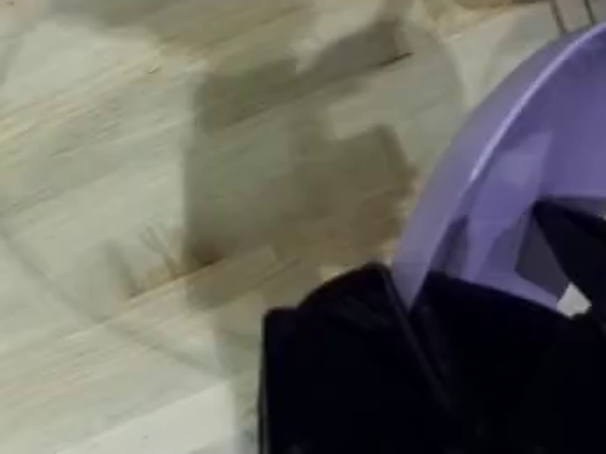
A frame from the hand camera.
Question: I'd like the distance from the camera to the spot at pixel x=99, y=326. Use cm. Answer in a sentence.
Answer: From the viewpoint of this photo, the spot at pixel x=99, y=326 is 47.3cm away.

Question: what's the real distance the spot at pixel x=534, y=36 to the spot at pixel x=576, y=23
Use cm. Answer in a sentence.
Answer: Measured point to point, the spot at pixel x=534, y=36 and the spot at pixel x=576, y=23 are 3.5cm apart.

Question: How far into the scene is the spot at pixel x=6, y=336, counting from the camera in cm? Answer in a sentence.
Answer: Relative to the camera, the spot at pixel x=6, y=336 sits at a depth of 45.9cm.

Question: Could you tell me how far apart the spot at pixel x=265, y=146 and the spot at pixel x=6, y=336 really are in cm? Answer in a sentence.
Answer: From the spot at pixel x=265, y=146 to the spot at pixel x=6, y=336 it is 23.9cm.

Question: Can you estimate how far the spot at pixel x=259, y=125 is from the spot at pixel x=99, y=326 in cm? Answer in a sentence.
Answer: In the real scene, the spot at pixel x=99, y=326 and the spot at pixel x=259, y=125 are separated by 19.3cm, point to point.

Question: In this image, is the spot at pixel x=534, y=36 over 24cm away from the camera? Write 1 for yes and 0 for no.
Answer: 1

Question: Compute the depth of the spot at pixel x=356, y=83 in camera coordinates. Use cm. Answer in a sentence.
Answer: In this image, the depth of the spot at pixel x=356, y=83 is roughly 48.2cm.

